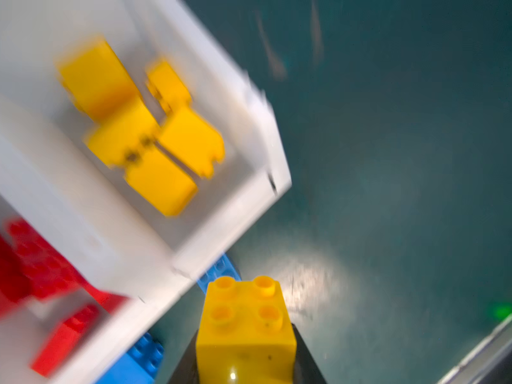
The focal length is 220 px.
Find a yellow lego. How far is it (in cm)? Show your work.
Position in the image: (246, 340)
Edge pixels: (199, 330), (292, 330)
Apparent size = 292 - 199 = 93 px
Physical size ≈ 3.4 cm
Depth = focal length × physical size / apparent size = 220 × 3.4 / 93 = 8.0 cm
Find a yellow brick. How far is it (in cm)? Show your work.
Position in the image: (96, 80)
Edge pixels: (71, 96), (122, 65)
Apparent size = √((122 - 71)² + (96 - 65)²) = 60 px
Physical size ≈ 4.1 cm
Depth = focal length × physical size / apparent size = 220 × 4.1 / 60 = 15.0 cm
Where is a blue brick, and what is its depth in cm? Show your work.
Position in the image: (222, 268)
Edge pixels: (200, 287), (233, 266)
Apparent size = √((233 - 200)² + (287 - 266)²) = 39 px
Physical size ≈ 3.4 cm
Depth = focal length × physical size / apparent size = 220 × 3.4 / 39 = 19.2 cm
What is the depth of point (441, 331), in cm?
21.7
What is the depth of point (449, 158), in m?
0.210
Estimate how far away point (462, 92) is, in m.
0.208
